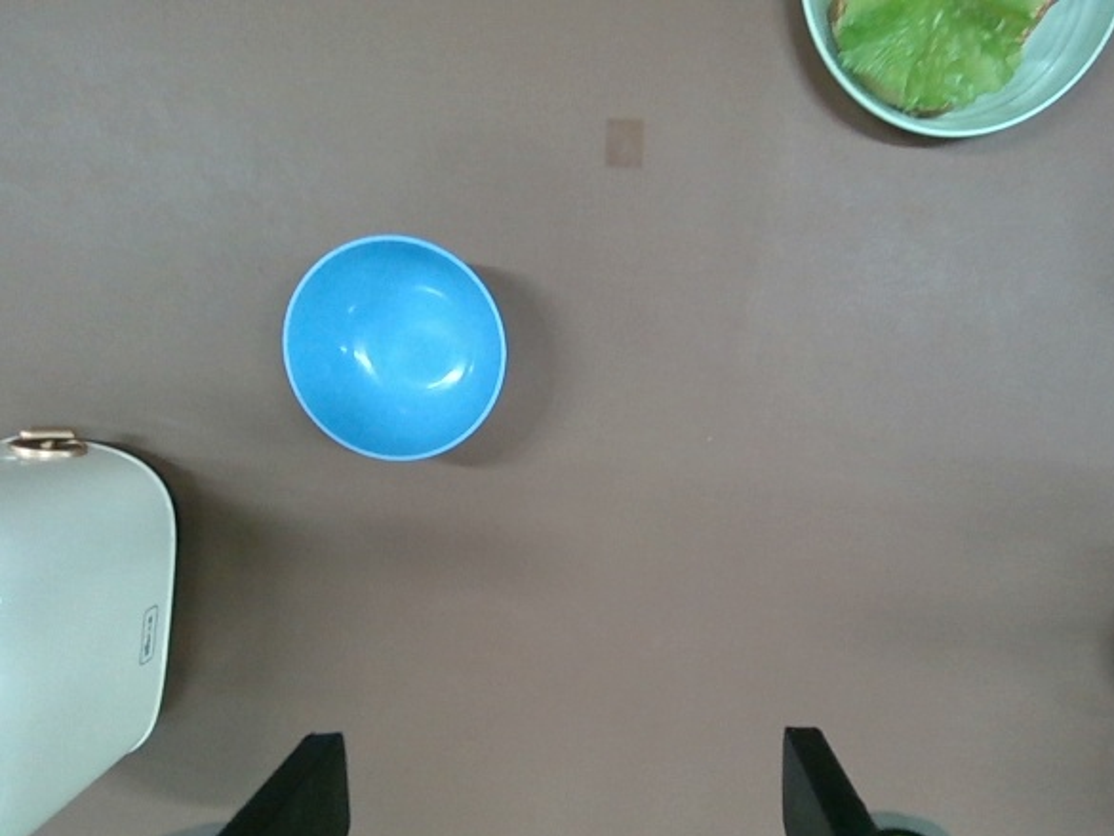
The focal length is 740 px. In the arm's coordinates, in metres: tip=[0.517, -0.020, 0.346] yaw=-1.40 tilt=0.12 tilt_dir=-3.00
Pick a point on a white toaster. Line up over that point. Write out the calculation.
White toaster: pixel (86, 513)
Where the gripper would land: (602, 449)
Gap right in the image ~ -0.301 m
Gap up in the image ~ -0.015 m
Image right, in the arm's axes = (cos(yaw), sin(yaw)) = (cos(-1.40), sin(-1.40)) = (0.170, -0.985)
Image up, in the arm's axes = (-sin(yaw), cos(yaw)) = (0.985, 0.170)
Move = gap right * image right + gap up * image up = -0.301 * (0.170, -0.985) + (-0.015) * (0.985, 0.170) = (-0.066, 0.294) m
New position = tip + move = (0.517, -0.020) + (-0.066, 0.294) = (0.451, 0.274) m
Distance to move = sqrt((-0.066)**2 + 0.294**2) = 0.301 m
Already lined up (within 0.02 m)? 0.301 >= 0.02, so no
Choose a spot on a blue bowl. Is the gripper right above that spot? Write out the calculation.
Blue bowl: pixel (395, 347)
Where the gripper would land: (602, 449)
Gap right in the image ~ -0.134 m
Gap up in the image ~ 0.073 m
Image right, in the arm's axes = (cos(yaw), sin(yaw)) = (cos(-1.40), sin(-1.40)) = (0.170, -0.985)
Image up, in the arm's axes = (-sin(yaw), cos(yaw)) = (0.985, 0.170)
Move = gap right * image right + gap up * image up = -0.134 * (0.170, -0.985) + 0.073 * (0.985, 0.170) = (0.049, 0.144) m
New position = tip + move = (0.517, -0.020) + (0.049, 0.144) = (0.566, 0.124) m
Distance to move = sqrt(0.049**2 + 0.144**2) = 0.152 m
Lined up (within 0.02 m)? 0.152 >= 0.02, so no
